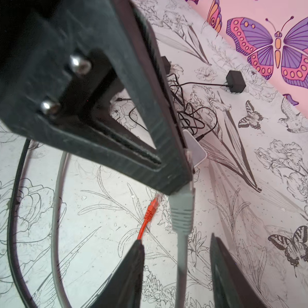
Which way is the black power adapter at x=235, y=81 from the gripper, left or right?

It's right for the black power adapter at x=235, y=81.

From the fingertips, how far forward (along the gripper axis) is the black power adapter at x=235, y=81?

Approx. 15.9 in.

